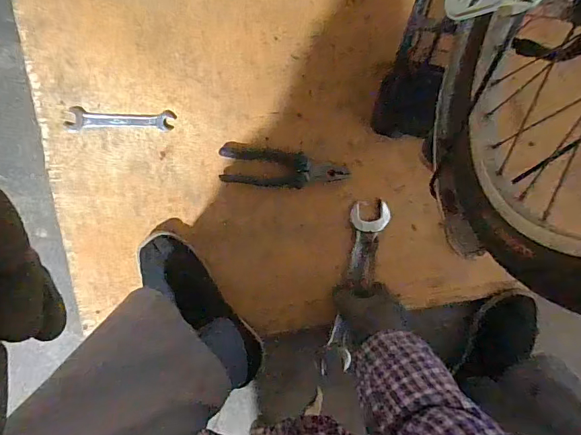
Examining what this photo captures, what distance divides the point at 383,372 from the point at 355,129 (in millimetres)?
342

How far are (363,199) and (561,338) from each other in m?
0.489

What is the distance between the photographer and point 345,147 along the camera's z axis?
0.631 meters

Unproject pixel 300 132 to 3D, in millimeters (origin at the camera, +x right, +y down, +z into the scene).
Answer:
(13, -133, 621)

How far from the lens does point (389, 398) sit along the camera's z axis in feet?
1.493

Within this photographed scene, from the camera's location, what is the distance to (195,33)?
57.3cm

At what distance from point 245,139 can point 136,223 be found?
0.213 metres

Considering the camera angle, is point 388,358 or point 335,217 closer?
point 388,358

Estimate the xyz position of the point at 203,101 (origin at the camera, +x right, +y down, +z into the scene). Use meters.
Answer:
(-0.133, -0.177, 0.594)

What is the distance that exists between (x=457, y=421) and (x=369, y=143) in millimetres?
380

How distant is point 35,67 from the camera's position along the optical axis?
55.7 cm

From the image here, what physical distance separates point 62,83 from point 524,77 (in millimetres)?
589

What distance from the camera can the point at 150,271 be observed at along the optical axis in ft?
1.931

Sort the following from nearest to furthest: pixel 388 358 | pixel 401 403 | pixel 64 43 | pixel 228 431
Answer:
pixel 401 403 < pixel 388 358 < pixel 64 43 < pixel 228 431

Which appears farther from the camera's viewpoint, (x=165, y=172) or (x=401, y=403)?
(x=165, y=172)

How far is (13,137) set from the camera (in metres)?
0.589

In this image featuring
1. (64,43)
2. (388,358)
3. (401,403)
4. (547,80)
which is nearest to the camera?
(547,80)

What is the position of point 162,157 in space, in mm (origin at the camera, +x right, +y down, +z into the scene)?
(-197, -93, 601)

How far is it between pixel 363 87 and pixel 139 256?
422 millimetres

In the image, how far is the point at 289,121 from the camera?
61.6 centimetres

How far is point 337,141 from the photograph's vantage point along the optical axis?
0.629 metres

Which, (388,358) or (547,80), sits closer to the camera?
(547,80)

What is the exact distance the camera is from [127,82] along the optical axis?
0.580 metres
